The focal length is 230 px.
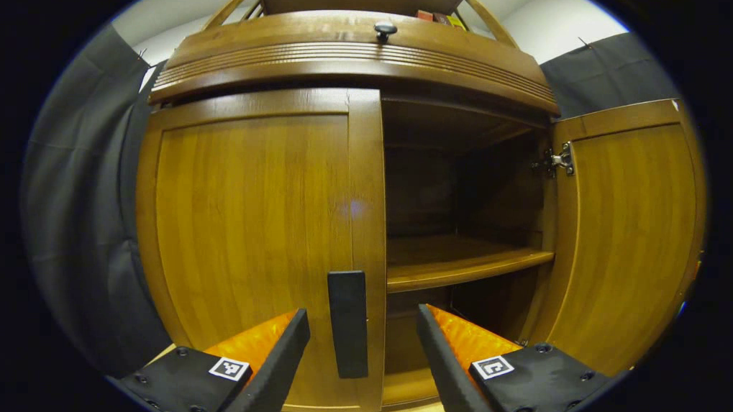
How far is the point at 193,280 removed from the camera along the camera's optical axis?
0.18 metres

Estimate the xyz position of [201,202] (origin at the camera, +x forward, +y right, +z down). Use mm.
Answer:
(188, -166, -4)

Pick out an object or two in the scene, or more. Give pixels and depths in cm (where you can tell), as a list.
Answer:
- shelf [462, 264]: 26.5 cm
- drawer knob [385, 29]
- wooden shoe cabinet [347, 67]: 19.4 cm
- dark vertical handle [347, 324]: 18.2 cm

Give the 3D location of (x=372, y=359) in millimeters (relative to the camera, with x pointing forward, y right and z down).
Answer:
(204, 9, 196)

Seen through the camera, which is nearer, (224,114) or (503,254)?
(224,114)

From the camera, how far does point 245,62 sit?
171 mm

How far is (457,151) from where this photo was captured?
54.2cm

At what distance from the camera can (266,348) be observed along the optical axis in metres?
0.09

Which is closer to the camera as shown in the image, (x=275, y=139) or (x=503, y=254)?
(x=275, y=139)

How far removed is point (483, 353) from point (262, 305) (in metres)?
0.21

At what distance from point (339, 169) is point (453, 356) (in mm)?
192

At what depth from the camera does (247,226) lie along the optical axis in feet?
0.65

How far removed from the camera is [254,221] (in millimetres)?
200

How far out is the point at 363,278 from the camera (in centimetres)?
18.3

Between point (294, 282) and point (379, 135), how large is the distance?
0.19 m

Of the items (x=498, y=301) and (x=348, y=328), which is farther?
(x=498, y=301)

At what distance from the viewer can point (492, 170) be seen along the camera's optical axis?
1.424ft

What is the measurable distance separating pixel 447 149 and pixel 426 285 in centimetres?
43.8
